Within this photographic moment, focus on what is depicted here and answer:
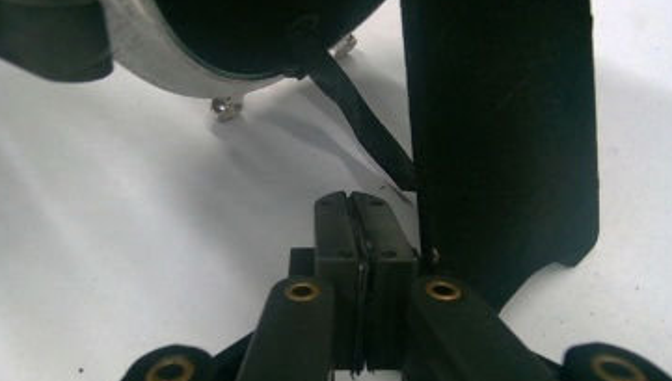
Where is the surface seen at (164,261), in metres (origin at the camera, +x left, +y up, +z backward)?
(0.053, -0.022, -0.123)

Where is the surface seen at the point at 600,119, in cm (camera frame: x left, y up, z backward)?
(-10.0, 2.7, -16.0)

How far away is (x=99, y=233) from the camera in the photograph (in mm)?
128

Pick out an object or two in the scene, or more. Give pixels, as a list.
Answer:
- thin black strap [363, 125]

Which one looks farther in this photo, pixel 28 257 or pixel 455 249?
pixel 28 257

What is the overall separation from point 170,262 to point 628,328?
0.133 m

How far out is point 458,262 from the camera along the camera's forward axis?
0.092 m

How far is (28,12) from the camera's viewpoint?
60 millimetres

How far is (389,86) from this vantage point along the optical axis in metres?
0.169

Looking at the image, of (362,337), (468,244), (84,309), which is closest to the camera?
(362,337)

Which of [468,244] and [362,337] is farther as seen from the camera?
[468,244]

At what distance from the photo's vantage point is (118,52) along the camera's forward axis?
0.081 meters

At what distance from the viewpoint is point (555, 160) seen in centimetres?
10.6

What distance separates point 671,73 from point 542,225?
125mm

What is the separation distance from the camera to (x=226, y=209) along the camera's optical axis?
134 millimetres

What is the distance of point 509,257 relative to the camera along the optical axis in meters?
0.100

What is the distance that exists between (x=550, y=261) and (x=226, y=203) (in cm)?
10.0
